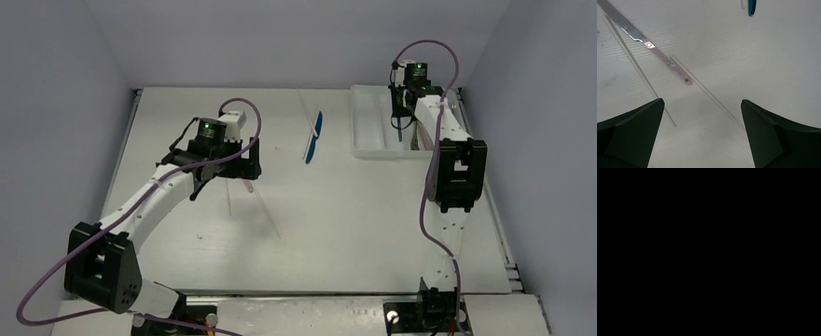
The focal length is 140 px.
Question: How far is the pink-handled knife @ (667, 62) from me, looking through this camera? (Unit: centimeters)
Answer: Estimated at 25.6 cm.

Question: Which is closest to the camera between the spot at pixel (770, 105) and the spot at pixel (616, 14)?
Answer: The spot at pixel (616, 14), it seems.

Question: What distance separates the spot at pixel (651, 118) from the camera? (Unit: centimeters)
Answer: The spot at pixel (651, 118) sits about 11.9 cm away.

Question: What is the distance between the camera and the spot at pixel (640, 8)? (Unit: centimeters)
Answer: 23.8 cm or so.

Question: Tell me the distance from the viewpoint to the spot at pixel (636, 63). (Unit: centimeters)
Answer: Looks like 24.5 cm.

